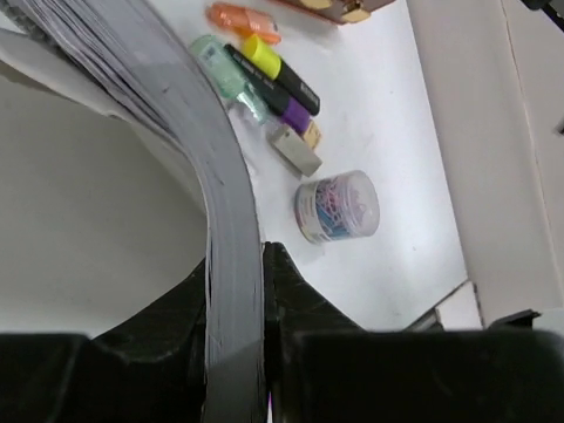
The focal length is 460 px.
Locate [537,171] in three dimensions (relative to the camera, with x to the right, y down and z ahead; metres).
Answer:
(0.411, -0.064, 0.746)

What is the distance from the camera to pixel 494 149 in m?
0.776

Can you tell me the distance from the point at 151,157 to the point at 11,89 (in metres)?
0.089

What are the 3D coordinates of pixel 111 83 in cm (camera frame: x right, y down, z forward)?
(-3.4, -2.6, 9.0)

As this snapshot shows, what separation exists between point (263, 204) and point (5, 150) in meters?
0.200

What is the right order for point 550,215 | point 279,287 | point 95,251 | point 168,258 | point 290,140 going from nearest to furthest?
point 279,287 < point 95,251 < point 168,258 < point 290,140 < point 550,215

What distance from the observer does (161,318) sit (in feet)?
0.277

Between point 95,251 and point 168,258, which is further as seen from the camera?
point 168,258

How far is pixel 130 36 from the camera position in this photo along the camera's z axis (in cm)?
9.0

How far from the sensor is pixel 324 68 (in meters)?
0.506

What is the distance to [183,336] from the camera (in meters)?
0.073

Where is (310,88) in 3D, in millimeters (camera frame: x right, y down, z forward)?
(27, -120, 446)

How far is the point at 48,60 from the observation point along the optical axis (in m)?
0.092

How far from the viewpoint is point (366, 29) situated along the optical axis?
2.071 feet

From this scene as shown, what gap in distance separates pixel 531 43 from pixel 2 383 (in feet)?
2.824

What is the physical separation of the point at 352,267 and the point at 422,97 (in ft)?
1.432

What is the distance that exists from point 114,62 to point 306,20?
0.445m

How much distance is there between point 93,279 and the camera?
0.242 m

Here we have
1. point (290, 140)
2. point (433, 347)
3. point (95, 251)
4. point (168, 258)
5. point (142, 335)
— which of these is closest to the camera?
point (433, 347)

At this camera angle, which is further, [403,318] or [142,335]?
[403,318]

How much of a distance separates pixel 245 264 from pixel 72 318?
0.183 m

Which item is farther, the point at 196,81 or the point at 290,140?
the point at 290,140

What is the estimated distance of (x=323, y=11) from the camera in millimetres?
494
